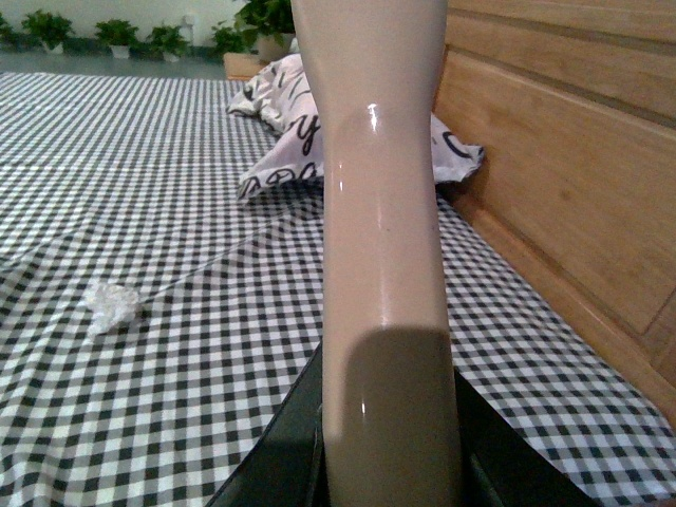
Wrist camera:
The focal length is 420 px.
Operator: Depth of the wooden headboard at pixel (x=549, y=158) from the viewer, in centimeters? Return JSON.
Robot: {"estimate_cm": 56.2}
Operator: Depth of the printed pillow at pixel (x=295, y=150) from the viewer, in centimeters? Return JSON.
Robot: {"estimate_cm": 67.8}
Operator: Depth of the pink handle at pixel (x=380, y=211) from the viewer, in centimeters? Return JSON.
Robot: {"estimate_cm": 8.0}
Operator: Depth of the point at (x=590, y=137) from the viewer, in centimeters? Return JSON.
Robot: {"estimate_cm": 49.9}
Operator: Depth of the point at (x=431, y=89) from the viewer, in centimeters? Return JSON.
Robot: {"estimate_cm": 9.9}
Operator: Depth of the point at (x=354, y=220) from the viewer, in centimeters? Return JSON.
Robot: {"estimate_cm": 8.2}
